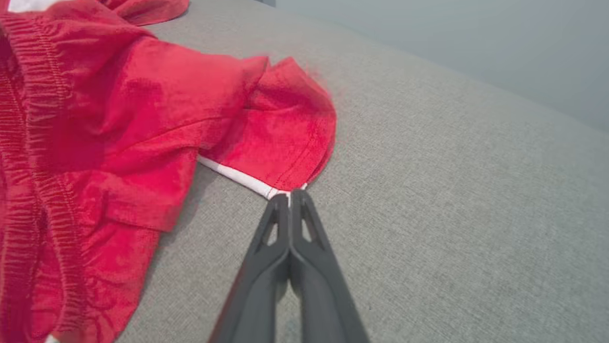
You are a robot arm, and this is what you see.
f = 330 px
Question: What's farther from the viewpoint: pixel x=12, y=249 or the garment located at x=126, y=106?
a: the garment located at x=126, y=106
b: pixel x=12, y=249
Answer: a

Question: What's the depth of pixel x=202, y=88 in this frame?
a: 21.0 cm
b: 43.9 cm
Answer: a

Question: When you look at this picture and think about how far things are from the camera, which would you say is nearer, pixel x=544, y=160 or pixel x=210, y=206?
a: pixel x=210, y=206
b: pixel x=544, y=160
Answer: a

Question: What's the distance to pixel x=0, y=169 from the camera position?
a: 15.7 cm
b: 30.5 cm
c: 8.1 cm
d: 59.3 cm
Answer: a

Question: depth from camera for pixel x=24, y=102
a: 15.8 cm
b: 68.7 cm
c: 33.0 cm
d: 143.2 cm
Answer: a

